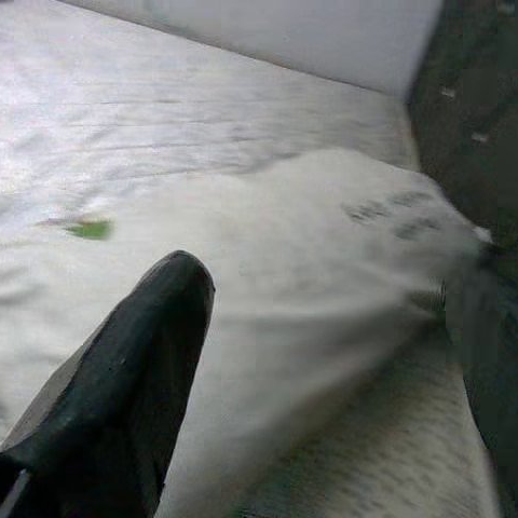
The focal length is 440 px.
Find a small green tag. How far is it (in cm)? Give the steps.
Location: (97, 231)
Endpoints: (68, 230), (109, 230)
Span in pixels = 109 - 68 = 41 px
Real span ≈ 4.0 cm
Depth = focal length · real span / span in pixels = 440 · 4.0 / 41 = 42.9 cm
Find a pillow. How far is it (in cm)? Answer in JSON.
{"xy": [329, 247], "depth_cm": 42.7}
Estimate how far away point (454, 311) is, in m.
0.102
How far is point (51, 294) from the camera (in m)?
0.353
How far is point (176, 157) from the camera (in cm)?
80.4
